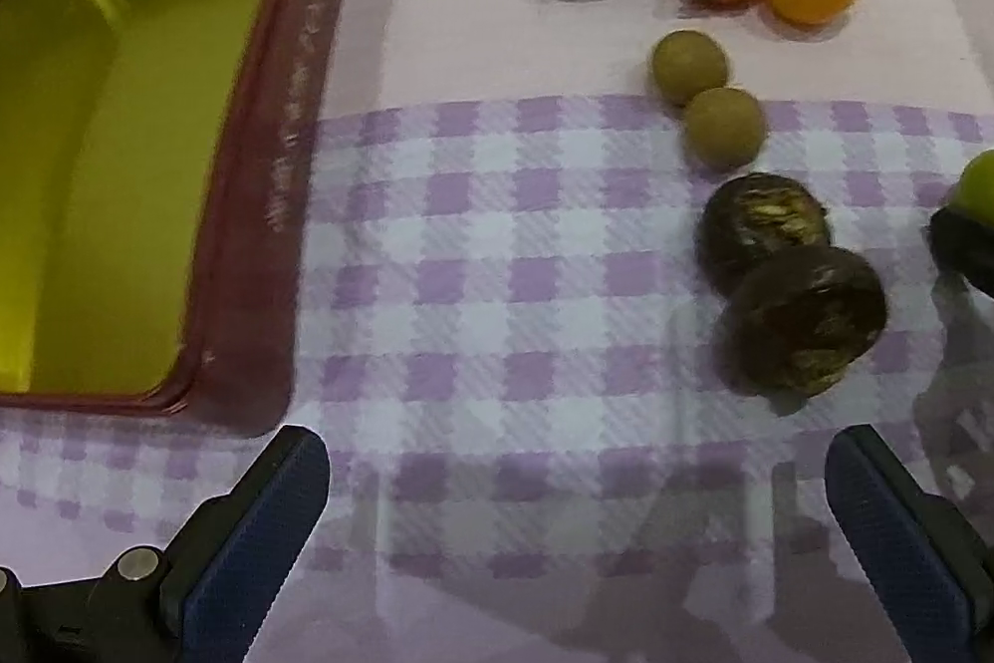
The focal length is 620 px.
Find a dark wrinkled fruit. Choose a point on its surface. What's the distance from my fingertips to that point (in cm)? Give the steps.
Where the fingertips would meet: pixel (576, 416), depth ≈ 13.1 cm
Dark wrinkled fruit: pixel (761, 214), depth ≈ 15.1 cm
Forward = object depth − fingertip depth = 15.1 − 13.1 = 2.0 cm
Right of the fingertips ≈ 4.7 cm
Down from the fingertips ≈ -4.5 cm
Distance = √(forward² + right² + down²) = √(2.0² + 4.7² + (-4.5)²) = 6.8 cm
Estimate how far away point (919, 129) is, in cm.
18.7
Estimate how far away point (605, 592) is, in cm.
13.7
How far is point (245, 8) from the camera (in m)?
0.208
